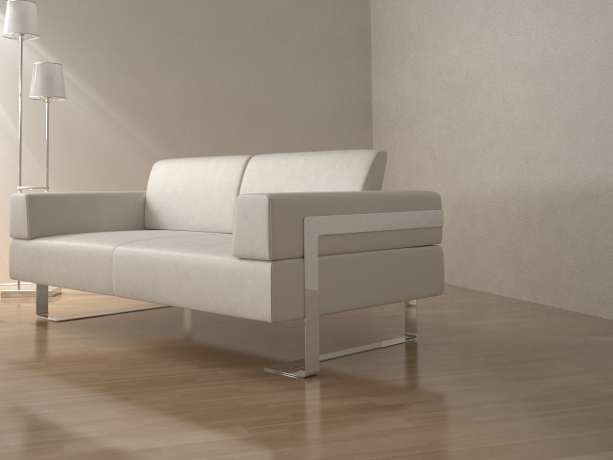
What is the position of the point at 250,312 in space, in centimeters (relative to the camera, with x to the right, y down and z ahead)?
(-18, 25, 261)

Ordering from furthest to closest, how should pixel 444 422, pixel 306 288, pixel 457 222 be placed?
pixel 457 222
pixel 306 288
pixel 444 422

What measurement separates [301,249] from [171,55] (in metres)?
3.19

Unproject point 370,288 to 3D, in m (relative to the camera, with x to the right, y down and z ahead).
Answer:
(0.22, 0.20, 2.86)

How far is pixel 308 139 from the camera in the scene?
228 inches

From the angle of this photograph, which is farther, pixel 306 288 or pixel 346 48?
pixel 346 48

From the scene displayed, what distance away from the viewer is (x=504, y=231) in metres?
4.47

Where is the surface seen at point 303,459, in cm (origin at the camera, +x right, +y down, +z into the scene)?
(-1, 50, 190)

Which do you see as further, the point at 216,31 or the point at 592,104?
the point at 216,31

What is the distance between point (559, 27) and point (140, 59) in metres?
2.73

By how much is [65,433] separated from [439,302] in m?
2.54

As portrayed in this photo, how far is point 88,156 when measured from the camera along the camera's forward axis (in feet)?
17.3

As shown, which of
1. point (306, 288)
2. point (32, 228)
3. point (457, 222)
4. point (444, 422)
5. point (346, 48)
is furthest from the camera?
point (346, 48)

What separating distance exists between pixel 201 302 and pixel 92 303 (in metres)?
1.76

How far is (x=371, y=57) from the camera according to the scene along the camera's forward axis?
5.93 metres

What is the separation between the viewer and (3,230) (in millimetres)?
5125

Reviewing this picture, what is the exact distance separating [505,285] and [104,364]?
2382 millimetres

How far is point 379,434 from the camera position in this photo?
82.0 inches

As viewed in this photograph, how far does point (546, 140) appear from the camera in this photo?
4.08 m

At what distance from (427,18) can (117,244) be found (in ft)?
9.24

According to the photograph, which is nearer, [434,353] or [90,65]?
[434,353]

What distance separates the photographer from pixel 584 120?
12.5 ft

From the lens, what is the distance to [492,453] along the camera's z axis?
1.93 metres
